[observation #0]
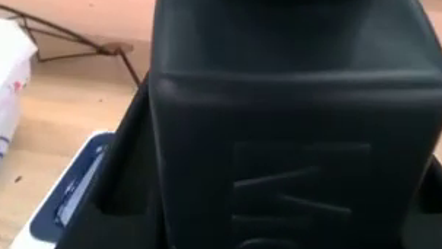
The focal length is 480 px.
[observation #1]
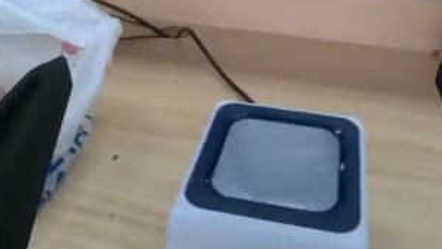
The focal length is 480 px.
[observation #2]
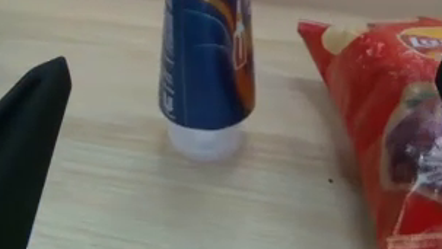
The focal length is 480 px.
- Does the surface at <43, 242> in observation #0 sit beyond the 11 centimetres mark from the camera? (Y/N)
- Y
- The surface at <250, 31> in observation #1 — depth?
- About 58.8 centimetres from the camera.
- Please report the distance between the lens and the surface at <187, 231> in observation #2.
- It's roughly 25.1 centimetres from the lens.
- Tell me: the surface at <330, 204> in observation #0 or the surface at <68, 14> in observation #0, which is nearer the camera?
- The surface at <330, 204> in observation #0 sits closer.
